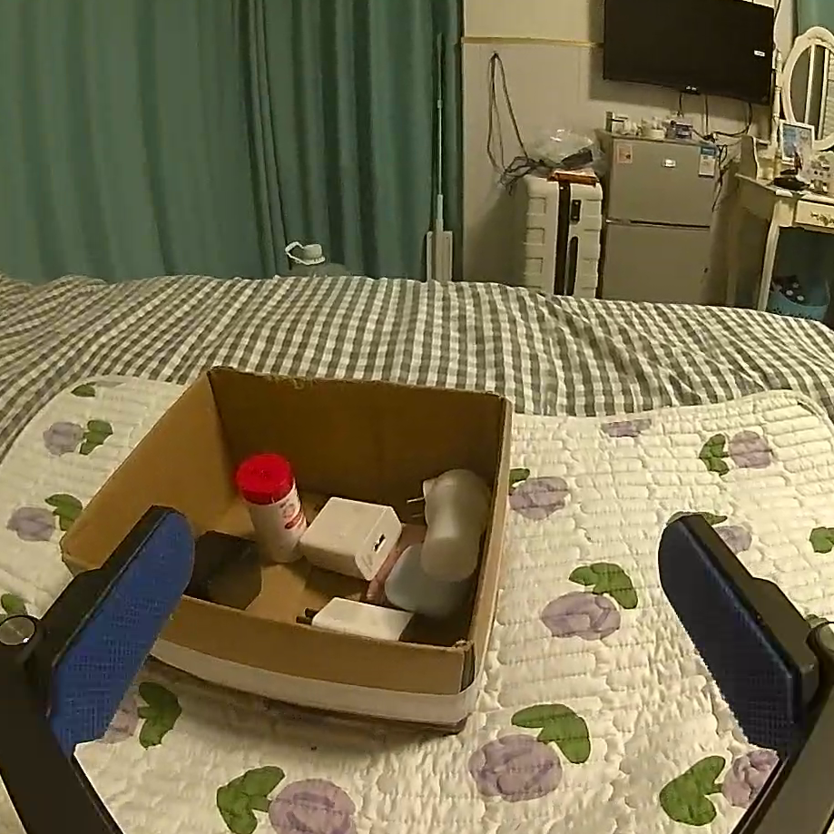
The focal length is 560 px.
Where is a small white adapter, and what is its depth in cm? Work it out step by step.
Pixel: (350, 537)
Endpoints: (309, 524), (392, 548)
Apparent size = √((392 - 309)² + (548 - 524)²) = 86 px
Real size ≈ 5.8 cm
Depth = focal length · real size / apparent size = 560 · 5.8 / 86 = 37.8 cm
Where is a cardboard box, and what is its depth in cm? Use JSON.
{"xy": [361, 439], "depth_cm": 39.2}
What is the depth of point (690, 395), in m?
0.49
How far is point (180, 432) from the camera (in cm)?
35.1
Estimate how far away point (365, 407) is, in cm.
37.8
